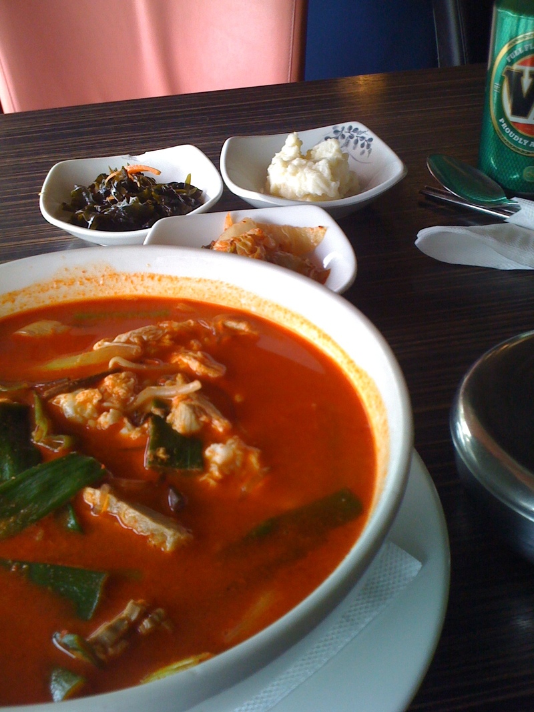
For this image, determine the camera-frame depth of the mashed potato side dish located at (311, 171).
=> Roughly 63.3 cm.
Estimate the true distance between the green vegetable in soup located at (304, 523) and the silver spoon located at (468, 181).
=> Roughly 31.0 cm.
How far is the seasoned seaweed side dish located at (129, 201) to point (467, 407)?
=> Roughly 29.7 cm.
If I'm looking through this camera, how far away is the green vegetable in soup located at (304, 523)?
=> Roughly 41.9 cm.
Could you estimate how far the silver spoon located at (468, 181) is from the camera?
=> Roughly 63.9 cm.
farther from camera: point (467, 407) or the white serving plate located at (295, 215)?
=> The white serving plate located at (295, 215).
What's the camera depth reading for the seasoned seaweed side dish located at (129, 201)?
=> Roughly 64.4 cm.
